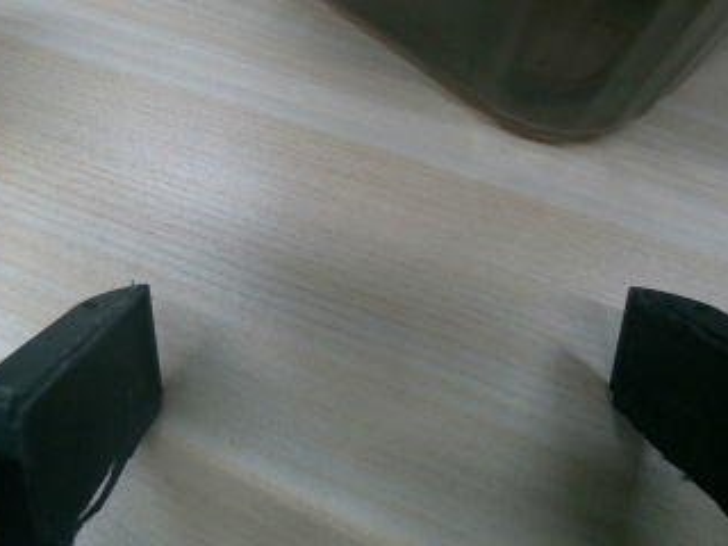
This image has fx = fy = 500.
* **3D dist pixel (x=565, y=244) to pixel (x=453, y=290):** 1.2 inches
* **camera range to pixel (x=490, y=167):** 5.0 inches
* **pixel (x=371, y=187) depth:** 4.8 inches
